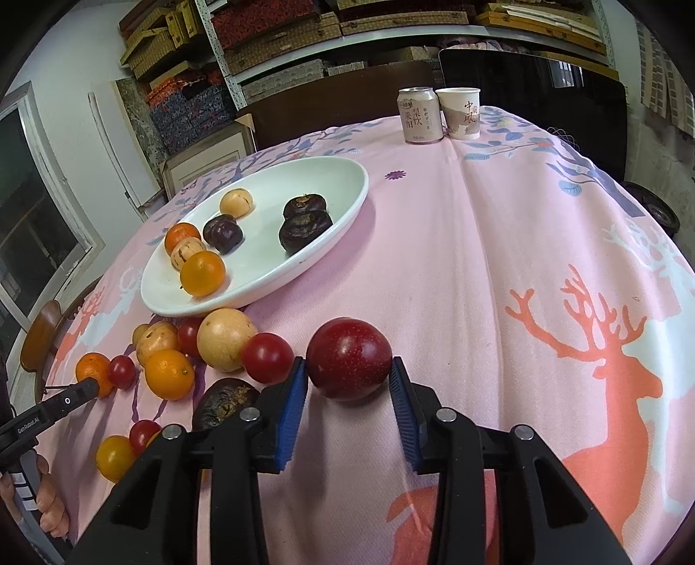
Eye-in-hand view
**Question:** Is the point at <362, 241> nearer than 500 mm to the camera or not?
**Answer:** Yes.

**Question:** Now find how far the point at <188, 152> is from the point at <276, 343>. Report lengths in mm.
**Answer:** Estimated: 1465 mm.

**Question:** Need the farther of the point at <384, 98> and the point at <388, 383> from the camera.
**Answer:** The point at <384, 98> sits farther back.

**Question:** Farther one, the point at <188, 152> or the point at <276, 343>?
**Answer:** I'd go with the point at <188, 152>.

